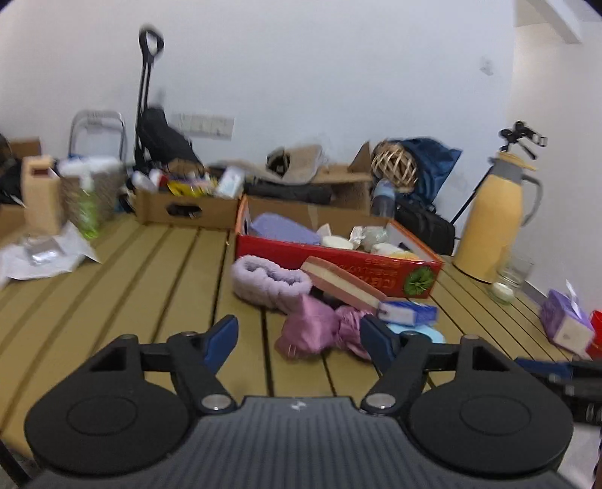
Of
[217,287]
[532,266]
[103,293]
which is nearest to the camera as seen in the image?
[103,293]

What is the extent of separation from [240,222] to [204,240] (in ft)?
0.433

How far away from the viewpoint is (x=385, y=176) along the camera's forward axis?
1.026 meters

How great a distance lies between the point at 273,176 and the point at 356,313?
0.481 meters

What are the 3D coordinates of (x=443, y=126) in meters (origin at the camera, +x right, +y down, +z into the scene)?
(0.679, -0.589, 1.112)

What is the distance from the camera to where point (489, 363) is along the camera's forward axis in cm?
7.4

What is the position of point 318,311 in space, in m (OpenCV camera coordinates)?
(0.018, 0.058, 0.270)

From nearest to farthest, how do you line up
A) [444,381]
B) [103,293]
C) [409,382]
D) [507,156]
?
[409,382] < [444,381] < [103,293] < [507,156]

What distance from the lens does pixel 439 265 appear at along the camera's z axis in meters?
0.413

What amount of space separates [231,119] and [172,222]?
65.5cm

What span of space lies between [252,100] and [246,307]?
3.015ft

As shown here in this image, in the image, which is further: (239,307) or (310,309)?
(239,307)

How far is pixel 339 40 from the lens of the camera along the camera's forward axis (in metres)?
0.902

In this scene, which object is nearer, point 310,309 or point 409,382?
point 409,382

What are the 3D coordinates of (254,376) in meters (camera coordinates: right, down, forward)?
(-0.041, 0.115, 0.240)

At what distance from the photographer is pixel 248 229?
0.493 m

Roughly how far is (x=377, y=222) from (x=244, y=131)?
0.695 m

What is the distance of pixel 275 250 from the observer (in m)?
0.362

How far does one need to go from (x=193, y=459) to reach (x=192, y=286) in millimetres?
338

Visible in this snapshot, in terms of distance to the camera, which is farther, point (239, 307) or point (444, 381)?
point (239, 307)

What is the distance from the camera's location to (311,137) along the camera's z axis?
106.8 cm

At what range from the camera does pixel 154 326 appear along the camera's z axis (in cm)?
26.7

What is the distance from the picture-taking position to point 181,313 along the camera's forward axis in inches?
11.74
